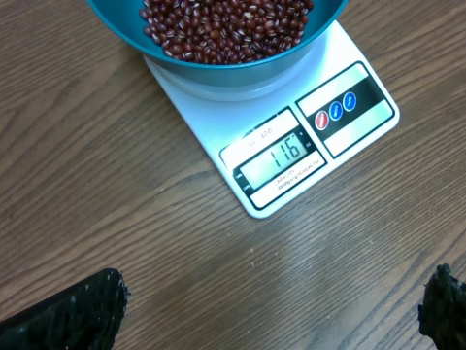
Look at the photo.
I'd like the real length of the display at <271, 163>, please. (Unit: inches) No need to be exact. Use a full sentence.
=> The true length of the display at <271, 163>, not its pixel size, is 2 inches.
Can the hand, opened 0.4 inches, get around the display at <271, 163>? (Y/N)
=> N
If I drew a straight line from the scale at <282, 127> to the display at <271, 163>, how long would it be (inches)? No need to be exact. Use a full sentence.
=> The segment joining the scale at <282, 127> and the display at <271, 163> has a length of 1 inch.
